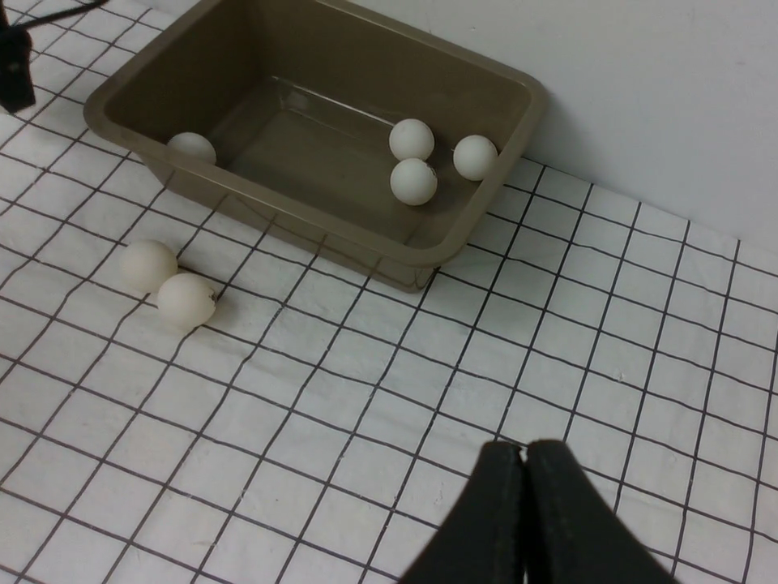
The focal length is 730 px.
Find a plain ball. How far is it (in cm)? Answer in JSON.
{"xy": [147, 258], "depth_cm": 56.3}
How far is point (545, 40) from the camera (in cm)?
60.8
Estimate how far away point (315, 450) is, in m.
0.52
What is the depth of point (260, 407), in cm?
53.1
